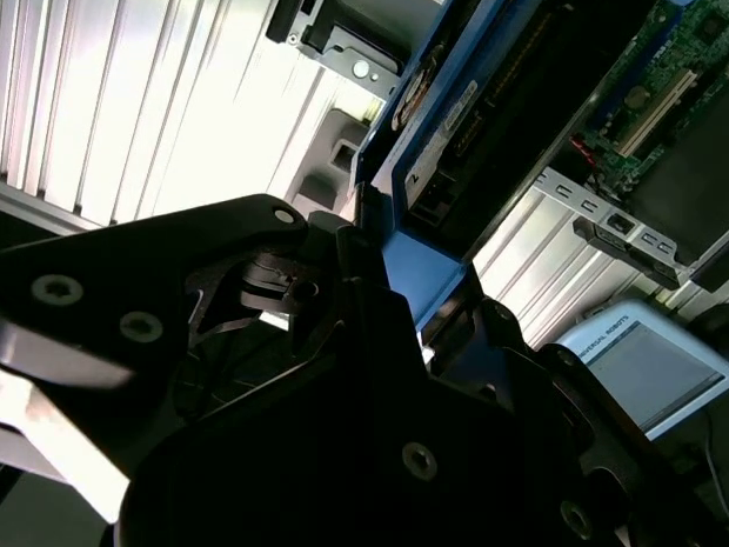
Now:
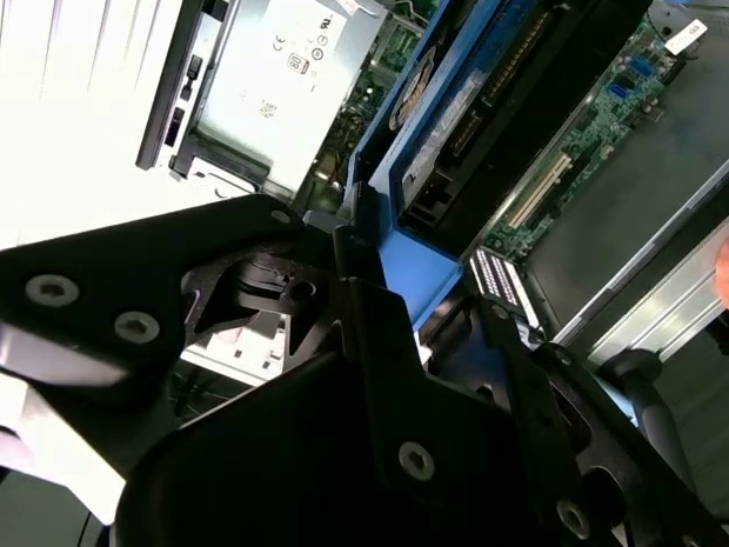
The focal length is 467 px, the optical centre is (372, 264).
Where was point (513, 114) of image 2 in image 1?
moved
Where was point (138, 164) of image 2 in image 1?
[268, 35]
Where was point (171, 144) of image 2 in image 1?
[308, 11]
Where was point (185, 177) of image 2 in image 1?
[320, 51]
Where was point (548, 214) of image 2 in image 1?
[660, 143]
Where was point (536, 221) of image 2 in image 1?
[647, 151]
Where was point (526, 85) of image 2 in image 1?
moved
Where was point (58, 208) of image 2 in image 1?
[125, 141]
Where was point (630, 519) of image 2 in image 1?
on the gripper
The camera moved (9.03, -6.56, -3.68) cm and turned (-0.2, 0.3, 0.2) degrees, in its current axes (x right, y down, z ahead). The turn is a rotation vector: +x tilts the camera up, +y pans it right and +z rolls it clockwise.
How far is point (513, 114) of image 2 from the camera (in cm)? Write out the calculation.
Same point in image 1: it moved, so can't triangulate
Estimated depth ~ 12.2 cm
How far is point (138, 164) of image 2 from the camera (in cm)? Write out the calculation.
Same point in image 1: (268, 35)
Lens distortion: small
Without the rotation = (268, 35) rotated by (0.2, -0.3, -0.2) degrees = (264, 33)
Disparity in y = 33 - 164 = -131 px
Pixels from centre = 33 - 264 = -231 px
Depth = (focal length * move down - pixels from centre * move ahead) / disparity = (467 * (-6.56) - (-231) * (-3.68)) / (-131) = (-3063.52 - 850.08) / (-131) = -3913.6 / (-131) = 29.9 cm
